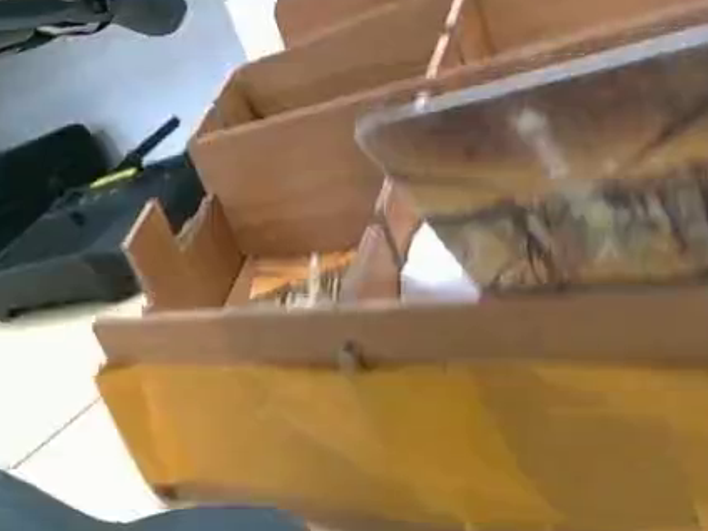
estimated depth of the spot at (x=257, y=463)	21.1 cm.
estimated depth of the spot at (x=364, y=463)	18.8 cm.
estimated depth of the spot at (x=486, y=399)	15.8 cm.
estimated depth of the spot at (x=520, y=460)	16.2 cm.
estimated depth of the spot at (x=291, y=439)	19.7 cm.
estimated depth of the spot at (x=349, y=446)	18.7 cm.
